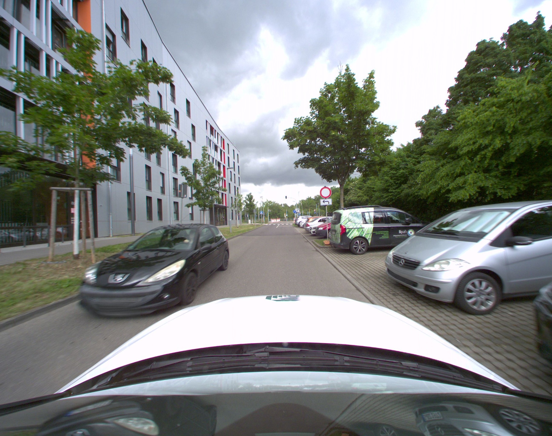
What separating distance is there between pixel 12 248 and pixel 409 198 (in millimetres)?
23364

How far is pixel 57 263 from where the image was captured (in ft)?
17.8

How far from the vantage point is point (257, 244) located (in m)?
12.0

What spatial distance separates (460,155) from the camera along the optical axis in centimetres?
1092

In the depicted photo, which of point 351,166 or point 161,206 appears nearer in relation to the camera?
point 351,166

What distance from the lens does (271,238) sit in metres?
15.3

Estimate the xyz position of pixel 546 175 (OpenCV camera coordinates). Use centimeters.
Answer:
(1156, -175, 893)

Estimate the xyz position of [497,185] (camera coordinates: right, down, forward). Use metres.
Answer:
(9.77, -1.40, 9.27)

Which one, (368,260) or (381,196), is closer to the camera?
(368,260)

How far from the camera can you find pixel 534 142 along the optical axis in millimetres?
8112

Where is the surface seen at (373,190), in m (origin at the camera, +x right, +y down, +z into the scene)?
(11.67, -3.25, 25.75)

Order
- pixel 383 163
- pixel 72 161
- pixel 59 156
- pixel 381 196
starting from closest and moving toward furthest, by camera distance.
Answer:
pixel 59 156
pixel 72 161
pixel 383 163
pixel 381 196

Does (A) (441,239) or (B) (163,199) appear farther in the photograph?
(B) (163,199)

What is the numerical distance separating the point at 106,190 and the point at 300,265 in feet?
46.9

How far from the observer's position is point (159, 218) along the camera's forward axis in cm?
2138

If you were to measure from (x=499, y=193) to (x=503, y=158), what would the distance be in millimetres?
1630

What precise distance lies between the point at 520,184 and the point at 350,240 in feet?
29.5

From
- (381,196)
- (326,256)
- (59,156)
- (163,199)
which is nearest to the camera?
(59,156)

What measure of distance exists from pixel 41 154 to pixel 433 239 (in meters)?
9.12

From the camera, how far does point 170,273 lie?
373cm

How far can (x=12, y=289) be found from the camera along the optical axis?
12.7 feet

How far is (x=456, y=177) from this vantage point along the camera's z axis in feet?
36.0

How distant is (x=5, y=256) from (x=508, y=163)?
20.8 metres
